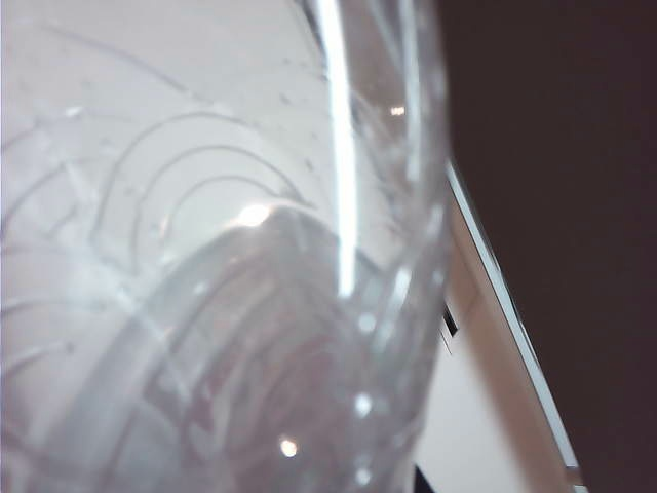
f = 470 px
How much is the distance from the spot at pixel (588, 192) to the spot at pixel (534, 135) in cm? About 8.3cm.
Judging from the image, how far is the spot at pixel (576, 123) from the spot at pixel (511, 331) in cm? About 28.4cm.
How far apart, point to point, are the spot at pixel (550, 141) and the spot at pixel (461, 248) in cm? About 15.3cm.
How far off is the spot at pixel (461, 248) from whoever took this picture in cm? About 56.7cm.
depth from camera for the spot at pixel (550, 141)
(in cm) About 49.4cm.
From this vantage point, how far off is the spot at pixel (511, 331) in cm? About 62.8cm.
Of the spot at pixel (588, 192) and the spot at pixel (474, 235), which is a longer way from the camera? The spot at pixel (474, 235).
